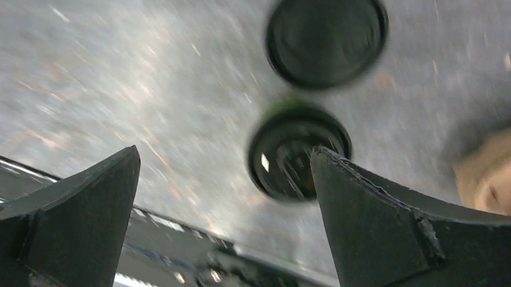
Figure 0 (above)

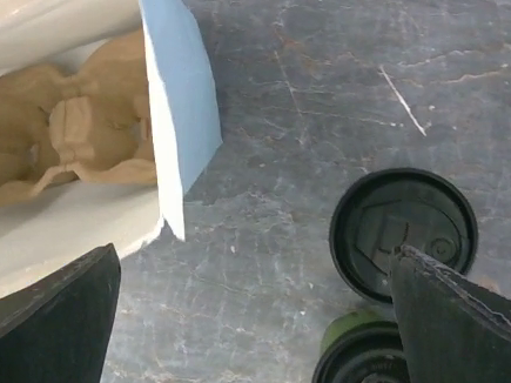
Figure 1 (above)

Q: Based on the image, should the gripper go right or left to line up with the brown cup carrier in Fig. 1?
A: left
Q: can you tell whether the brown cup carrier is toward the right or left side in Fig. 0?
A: right
